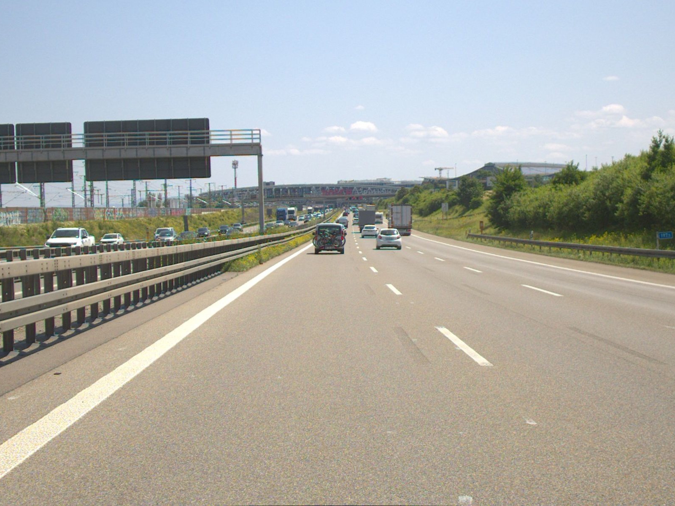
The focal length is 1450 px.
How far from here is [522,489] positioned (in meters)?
8.58

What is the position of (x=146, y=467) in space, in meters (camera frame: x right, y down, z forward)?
(-1.23, 1.37, 9.28)

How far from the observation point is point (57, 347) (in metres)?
18.7

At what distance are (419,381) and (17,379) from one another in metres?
4.09

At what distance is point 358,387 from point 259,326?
29.2 feet

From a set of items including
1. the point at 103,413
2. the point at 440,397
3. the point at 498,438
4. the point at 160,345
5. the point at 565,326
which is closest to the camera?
the point at 498,438

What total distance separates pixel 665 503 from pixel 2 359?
1041cm

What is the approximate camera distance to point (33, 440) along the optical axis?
1049 centimetres

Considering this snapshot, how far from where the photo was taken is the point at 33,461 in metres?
9.48

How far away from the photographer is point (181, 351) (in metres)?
18.0

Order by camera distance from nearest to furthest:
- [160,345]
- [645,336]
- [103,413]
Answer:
[103,413] < [160,345] < [645,336]

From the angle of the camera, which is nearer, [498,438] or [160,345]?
[498,438]

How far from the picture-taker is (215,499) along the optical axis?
323 inches

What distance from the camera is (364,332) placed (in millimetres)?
21521

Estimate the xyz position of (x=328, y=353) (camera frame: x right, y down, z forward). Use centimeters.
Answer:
(-11, 125, 1806)

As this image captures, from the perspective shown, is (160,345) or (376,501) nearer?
(376,501)

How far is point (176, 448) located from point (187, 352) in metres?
7.99

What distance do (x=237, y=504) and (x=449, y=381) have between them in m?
6.77

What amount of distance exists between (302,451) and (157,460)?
1041 mm

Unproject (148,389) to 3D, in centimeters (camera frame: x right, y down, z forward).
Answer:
(-180, 129, 1375)

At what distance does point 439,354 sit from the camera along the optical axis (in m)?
17.9

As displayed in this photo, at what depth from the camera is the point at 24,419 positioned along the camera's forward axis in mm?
11566
